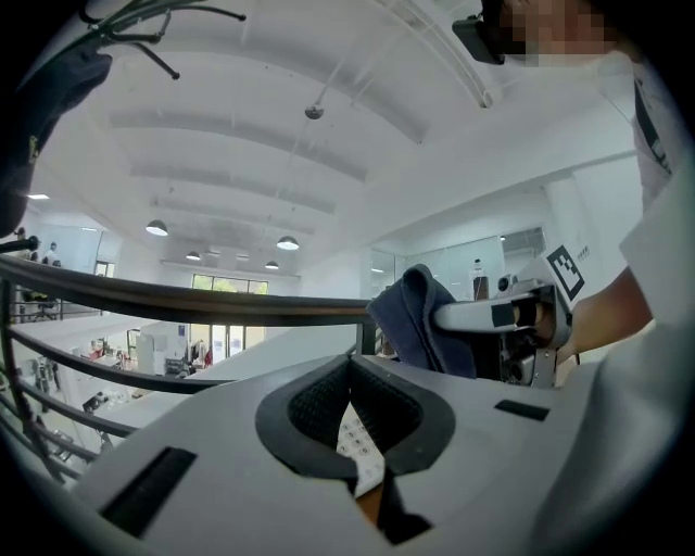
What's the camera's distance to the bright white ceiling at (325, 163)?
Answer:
11.3 ft
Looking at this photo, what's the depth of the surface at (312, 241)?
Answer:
22.5 ft
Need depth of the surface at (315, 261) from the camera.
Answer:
21.5 ft
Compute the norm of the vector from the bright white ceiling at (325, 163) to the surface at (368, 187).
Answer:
4.3 ft
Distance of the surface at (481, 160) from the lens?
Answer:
6.2 ft
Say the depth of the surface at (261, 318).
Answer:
1.2 ft
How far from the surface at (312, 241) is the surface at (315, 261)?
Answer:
3.2 ft
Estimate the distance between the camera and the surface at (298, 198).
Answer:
15.6 ft
